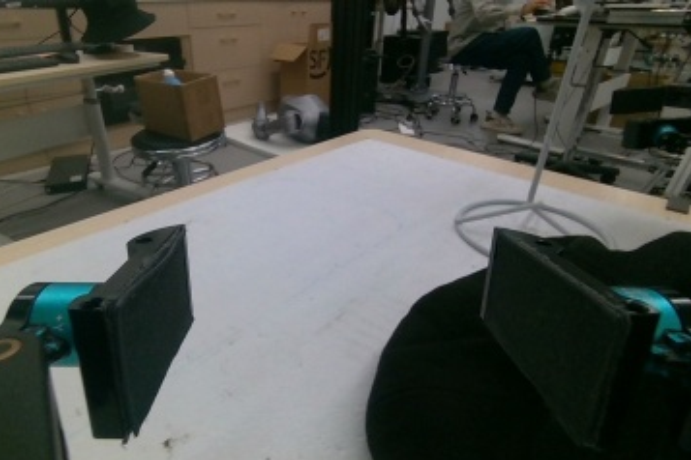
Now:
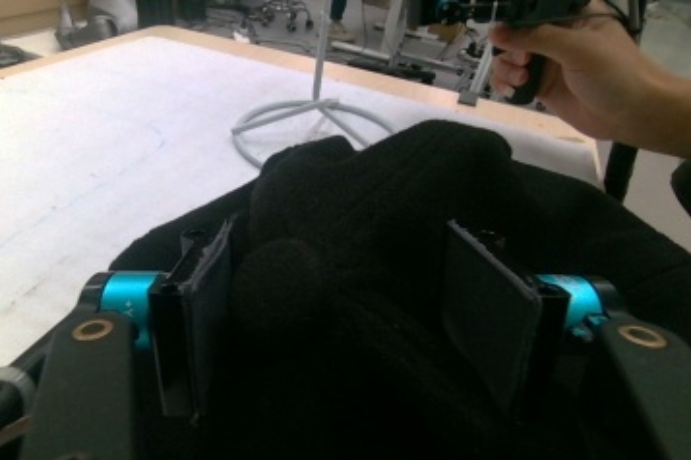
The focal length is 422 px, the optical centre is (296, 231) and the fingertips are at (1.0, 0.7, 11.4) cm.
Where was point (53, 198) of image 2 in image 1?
[333, 258]
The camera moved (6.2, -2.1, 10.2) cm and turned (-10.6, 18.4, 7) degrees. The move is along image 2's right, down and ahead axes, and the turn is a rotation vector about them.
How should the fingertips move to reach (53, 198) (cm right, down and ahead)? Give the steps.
Same point in image 1: (333, 258)
Lens distortion: small
Without the rotation = (333, 258) rotated by (10.6, -18.4, -7) degrees = (194, 183)
Parallax in x = 194 - 53 = 141 px
Pixels from centre = 194 - 296 = -102 px
Depth = (focal length * move right - pixels from centre * move ahead) / parallax = (422 * 6.2 - (-102) * 10.2) / 141 = (2616.4 - (-1040.4)) / 141 = 3656.8 / 141 = 25.9 cm
Right of the camera = (x - centre x) * depth / focal length = (53 - 296) * 25.9 / 422 = -14.9 cm
Down from the camera = (y - centre y) * depth / focal length = (198 - 231) * 25.9 / 422 = -2.0 cm
Offset = (right, down, depth) - fingertips = (-14.9, -2.0, 25.9) - (1.0, 0.7, 11.4) = (-15.9, -2.7, 14.5) cm
Is that point where the fingertips would close? no
